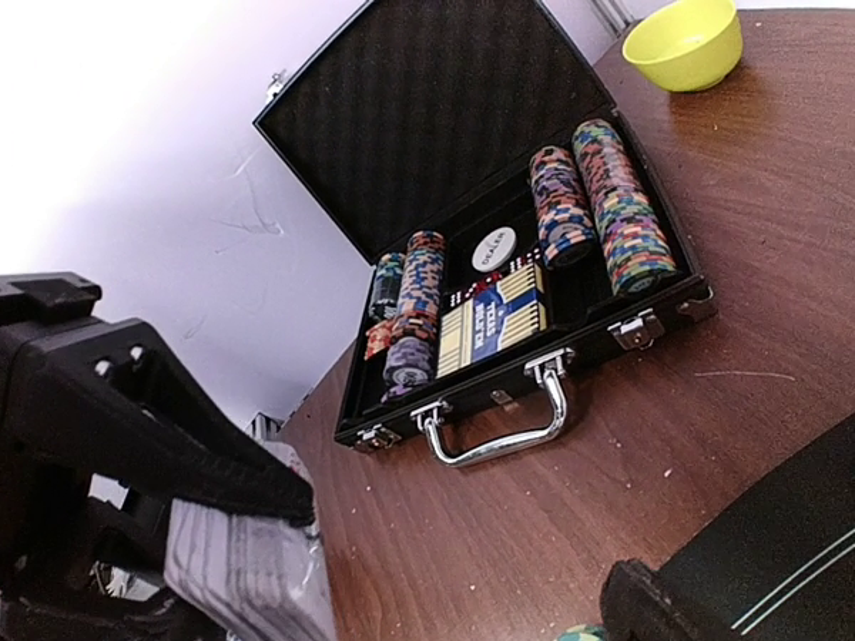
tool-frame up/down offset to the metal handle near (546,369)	down by 1.4 inches
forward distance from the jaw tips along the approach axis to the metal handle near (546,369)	7.0 inches
